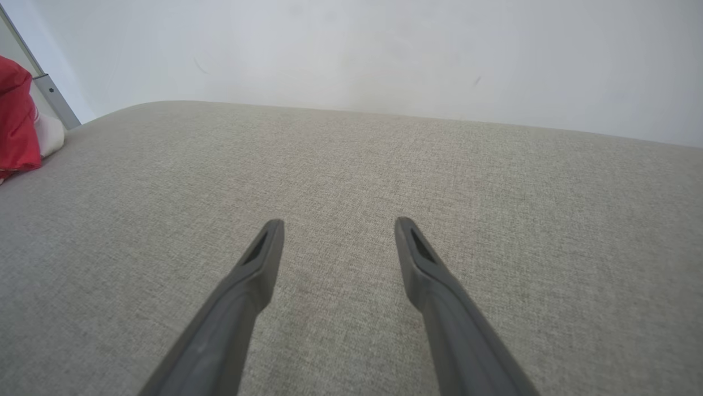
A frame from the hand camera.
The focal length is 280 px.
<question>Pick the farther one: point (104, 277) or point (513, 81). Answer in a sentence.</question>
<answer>For point (104, 277) versus point (513, 81), the deeper object is point (513, 81).</answer>
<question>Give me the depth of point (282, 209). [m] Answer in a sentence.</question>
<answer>The camera is separated from point (282, 209) by 0.173 m.</answer>
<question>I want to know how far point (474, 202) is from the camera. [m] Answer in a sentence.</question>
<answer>Relative to the camera, point (474, 202) sits at a depth of 0.166 m.</answer>
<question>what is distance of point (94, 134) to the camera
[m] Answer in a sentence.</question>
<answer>The depth of point (94, 134) is 0.331 m.</answer>
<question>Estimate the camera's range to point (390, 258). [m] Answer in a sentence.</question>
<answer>From where the picture was taken, point (390, 258) is about 0.137 m away.</answer>
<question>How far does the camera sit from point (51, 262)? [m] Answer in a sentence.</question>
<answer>The scene depth at point (51, 262) is 0.162 m.</answer>
